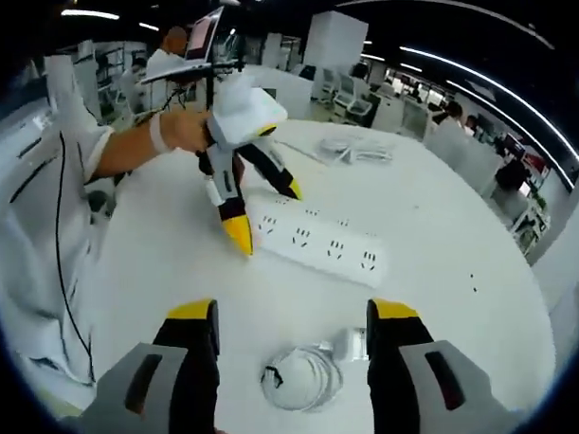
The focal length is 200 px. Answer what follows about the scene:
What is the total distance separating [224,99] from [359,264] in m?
0.242

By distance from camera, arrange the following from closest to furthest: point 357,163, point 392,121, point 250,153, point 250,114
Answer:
point 250,114, point 250,153, point 357,163, point 392,121

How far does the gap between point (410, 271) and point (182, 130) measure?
1.255ft

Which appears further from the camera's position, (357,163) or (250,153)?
(357,163)

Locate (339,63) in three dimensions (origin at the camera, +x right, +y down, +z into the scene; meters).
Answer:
(1.101, -3.433, 3.385)

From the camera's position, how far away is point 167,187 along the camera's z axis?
314mm

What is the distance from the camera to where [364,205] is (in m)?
0.358

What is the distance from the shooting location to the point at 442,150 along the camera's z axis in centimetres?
84.6

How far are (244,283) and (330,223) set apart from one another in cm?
13.6

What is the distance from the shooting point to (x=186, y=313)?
0.083 m

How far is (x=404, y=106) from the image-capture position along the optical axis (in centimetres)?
156.5

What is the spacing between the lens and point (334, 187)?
385 millimetres

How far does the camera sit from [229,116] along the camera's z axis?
7.35 inches

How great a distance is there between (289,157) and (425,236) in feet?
1.109

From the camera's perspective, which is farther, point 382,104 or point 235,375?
point 382,104

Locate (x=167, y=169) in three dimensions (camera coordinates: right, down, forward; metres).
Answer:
(-0.255, -0.099, 0.353)

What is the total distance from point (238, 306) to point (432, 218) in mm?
429

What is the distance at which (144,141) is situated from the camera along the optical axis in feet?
0.762

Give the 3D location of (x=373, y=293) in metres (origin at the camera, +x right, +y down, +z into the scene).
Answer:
(0.109, 0.099, 0.230)

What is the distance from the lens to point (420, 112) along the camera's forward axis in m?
1.346

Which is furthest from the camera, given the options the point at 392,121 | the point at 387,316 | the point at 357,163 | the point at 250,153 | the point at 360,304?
the point at 392,121

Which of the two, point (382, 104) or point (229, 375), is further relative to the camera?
point (382, 104)

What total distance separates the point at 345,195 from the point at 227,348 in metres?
0.318
